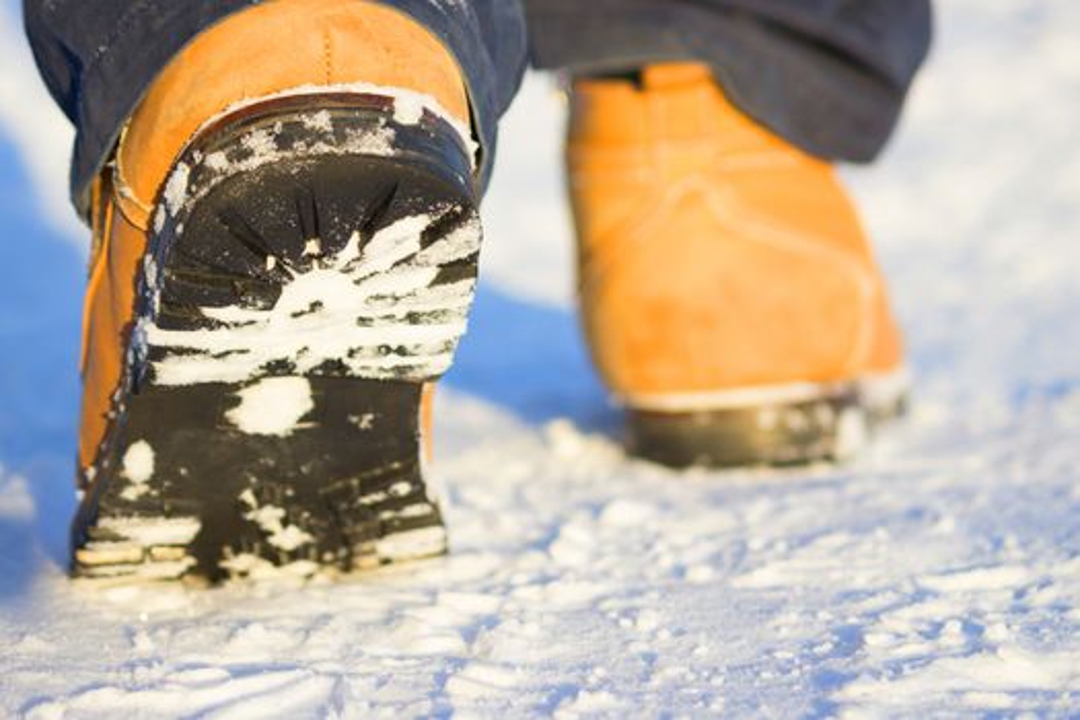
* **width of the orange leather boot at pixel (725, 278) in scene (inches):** 4.0
